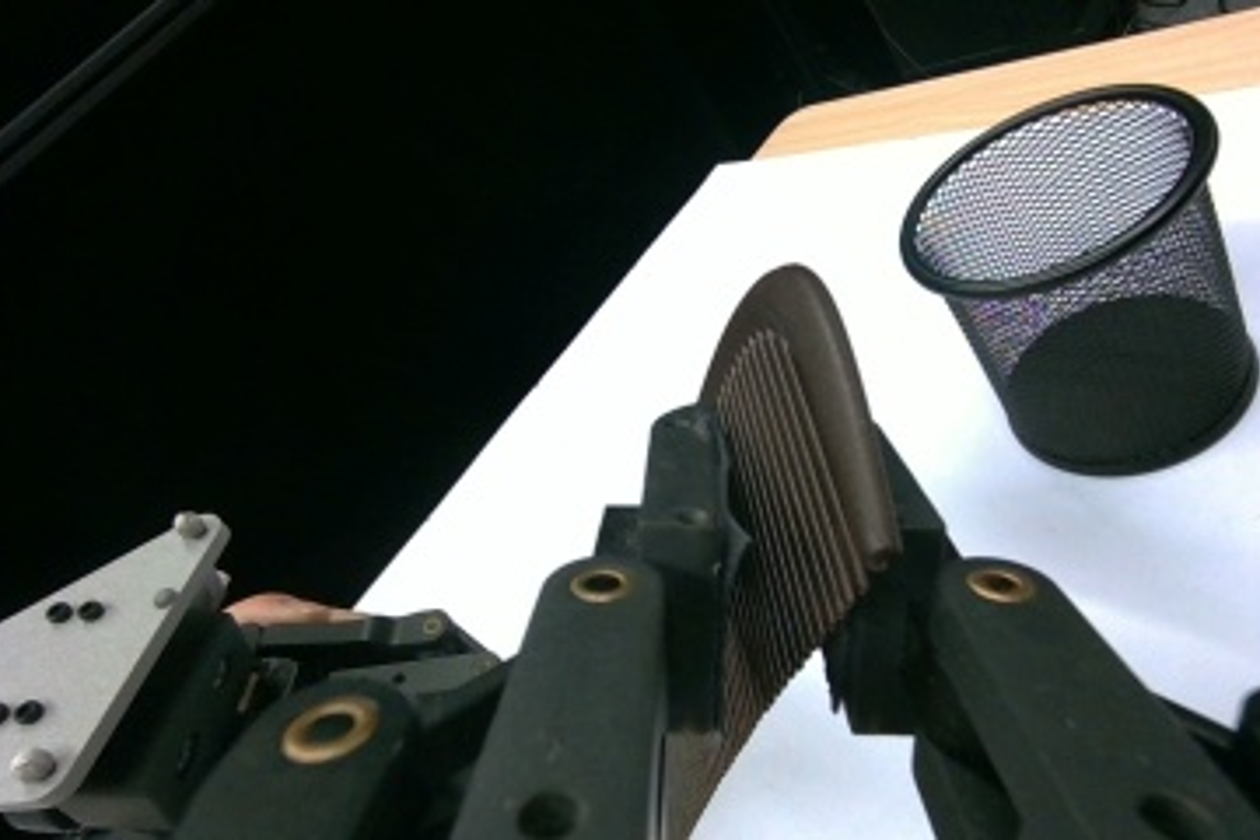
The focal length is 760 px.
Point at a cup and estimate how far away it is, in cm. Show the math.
Pixel: (1090, 176)
Endpoints: (1044, 105), (1108, 474)
Span in pixels = √((1108 - 1044)² + (474 - 105)²) = 375 px
Physical span ≈ 12.6 cm
Depth = focal length × physical span / span in pixels = 760 × 12.6 / 375 = 25.5 cm
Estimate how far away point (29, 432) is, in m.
0.904
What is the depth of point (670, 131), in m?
1.506
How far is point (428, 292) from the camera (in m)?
1.206
